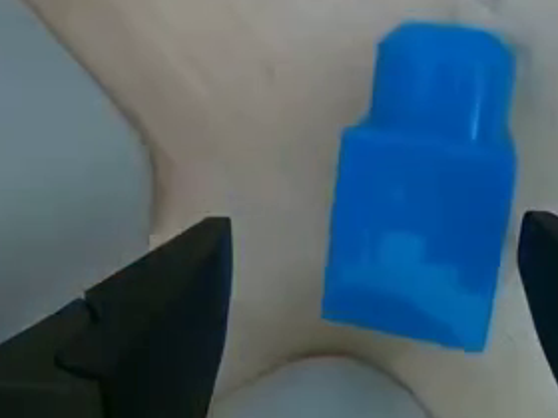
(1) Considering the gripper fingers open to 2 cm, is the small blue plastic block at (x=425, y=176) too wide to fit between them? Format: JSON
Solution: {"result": true}
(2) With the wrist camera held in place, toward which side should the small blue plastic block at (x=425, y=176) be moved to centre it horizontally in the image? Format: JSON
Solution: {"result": "left"}
